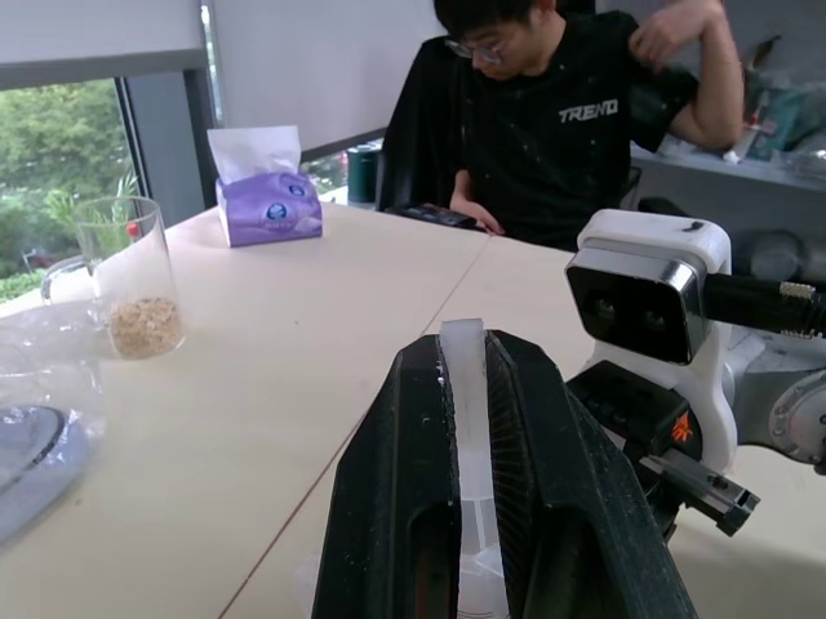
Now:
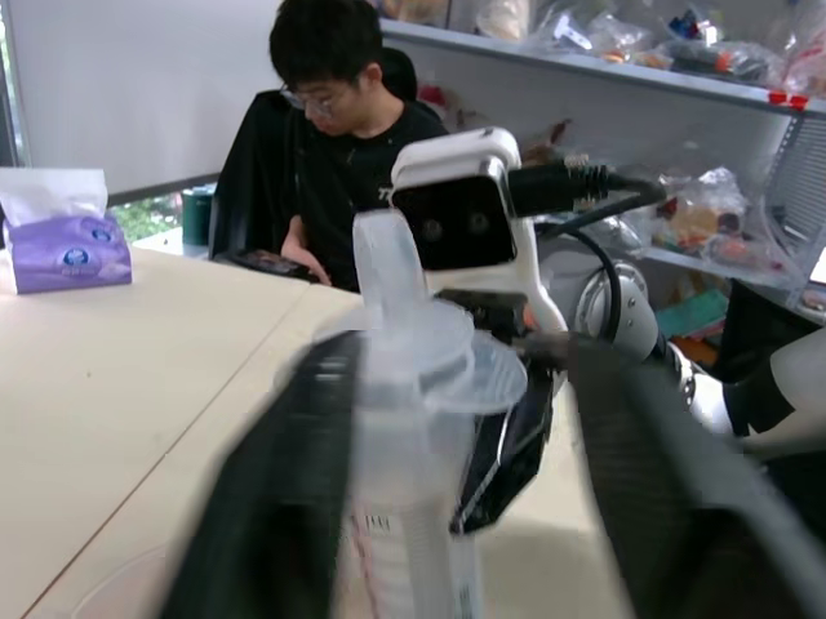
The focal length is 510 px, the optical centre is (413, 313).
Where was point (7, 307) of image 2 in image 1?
[223, 259]
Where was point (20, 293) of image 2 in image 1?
[232, 246]
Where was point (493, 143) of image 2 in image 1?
moved
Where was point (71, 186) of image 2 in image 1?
[272, 143]
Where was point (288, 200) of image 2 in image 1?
[453, 152]
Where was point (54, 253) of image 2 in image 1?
[259, 208]
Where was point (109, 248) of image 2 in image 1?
[303, 202]
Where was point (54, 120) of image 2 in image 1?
[245, 87]
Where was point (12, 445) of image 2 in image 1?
[243, 383]
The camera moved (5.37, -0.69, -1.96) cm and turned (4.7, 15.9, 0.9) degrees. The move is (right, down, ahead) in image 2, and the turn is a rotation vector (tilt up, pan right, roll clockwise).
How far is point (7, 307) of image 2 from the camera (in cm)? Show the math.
Same point in image 1: (223, 259)
Lens distortion: too large to triangulate
Depth by eye ≈ 51.6 cm
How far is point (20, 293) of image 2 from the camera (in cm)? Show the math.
Same point in image 1: (232, 246)
Lens distortion: too large to triangulate
Depth by eye ≈ 53.7 cm
